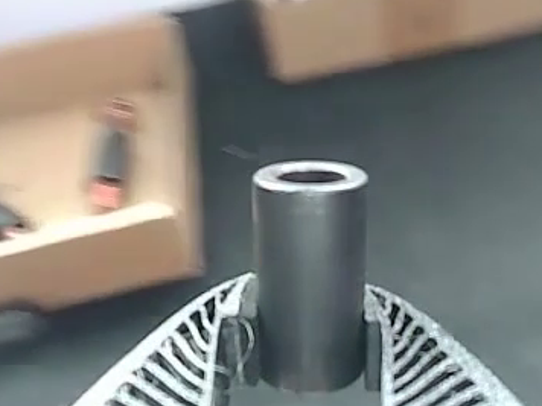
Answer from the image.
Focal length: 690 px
Give the depth of the upright dark sleeve at pixel x=309, y=263 relative to the camera. (Unit: mm) Just the number.
Answer:
116
Which of these is closer to the viewer: point x=306, y=230 or point x=78, y=49?
Answer:
point x=306, y=230
Which is nearer in depth, point x=256, y=120 or point x=209, y=44?
Answer:
point x=256, y=120
Distance, point x=73, y=34 to the upright dark sleeve at pixel x=309, y=263? (Unit: mm) Just the number.
Answer:
314
How far away from the viewer does point x=449, y=108 sit? (Unit: mm) Just the number.
Answer:
346
